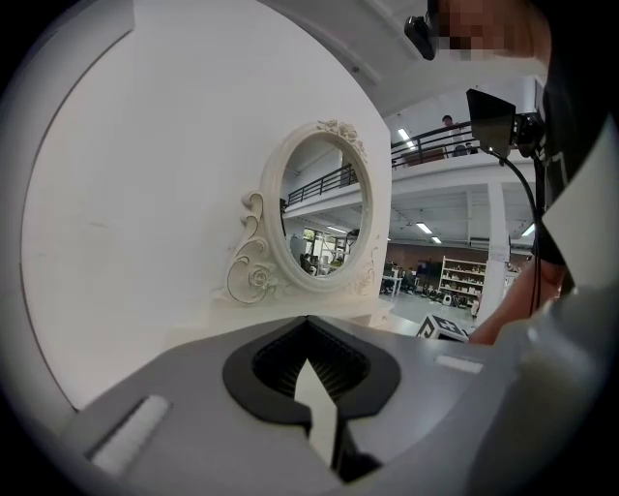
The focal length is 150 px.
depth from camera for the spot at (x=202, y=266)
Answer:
about 1.1 ft
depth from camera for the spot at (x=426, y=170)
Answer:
about 6.4 ft
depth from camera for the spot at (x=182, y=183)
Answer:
about 1.0 ft
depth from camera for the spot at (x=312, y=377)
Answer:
about 0.9 ft
